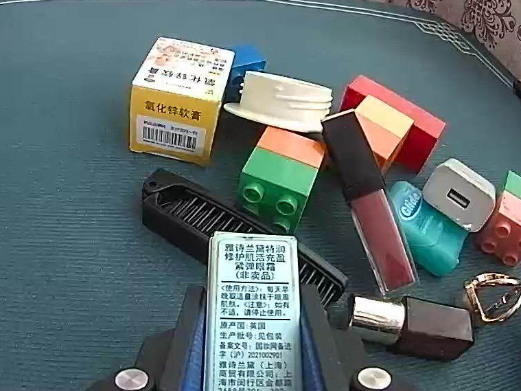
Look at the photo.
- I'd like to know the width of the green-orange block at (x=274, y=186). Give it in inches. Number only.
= 1.2
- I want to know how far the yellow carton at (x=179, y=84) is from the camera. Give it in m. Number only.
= 0.196
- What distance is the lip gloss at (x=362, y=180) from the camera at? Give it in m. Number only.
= 0.188
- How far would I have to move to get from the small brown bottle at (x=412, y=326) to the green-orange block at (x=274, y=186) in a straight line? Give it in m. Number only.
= 0.083
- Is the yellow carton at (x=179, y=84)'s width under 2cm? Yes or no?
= no
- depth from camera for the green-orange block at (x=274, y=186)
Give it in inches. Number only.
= 7.2
